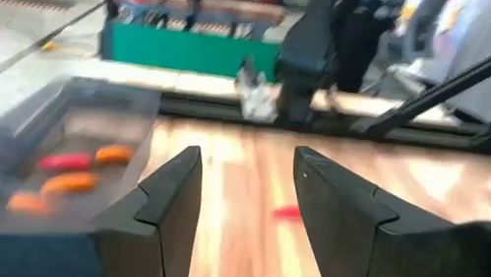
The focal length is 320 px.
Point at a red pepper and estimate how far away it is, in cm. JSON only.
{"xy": [66, 162], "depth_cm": 37.8}
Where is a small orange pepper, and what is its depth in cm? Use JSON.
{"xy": [77, 181], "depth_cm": 35.2}
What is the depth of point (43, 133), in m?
0.41
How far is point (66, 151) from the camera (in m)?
0.41
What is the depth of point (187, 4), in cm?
143.7
